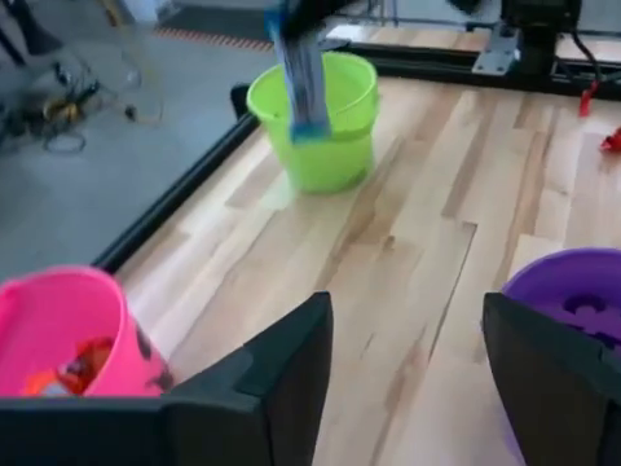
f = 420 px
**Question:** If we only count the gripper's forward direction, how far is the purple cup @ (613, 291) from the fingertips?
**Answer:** Around 16.2 cm to go.

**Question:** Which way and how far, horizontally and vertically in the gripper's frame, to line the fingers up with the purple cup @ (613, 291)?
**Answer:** Shift 15.7 cm right and 7.9 cm down.

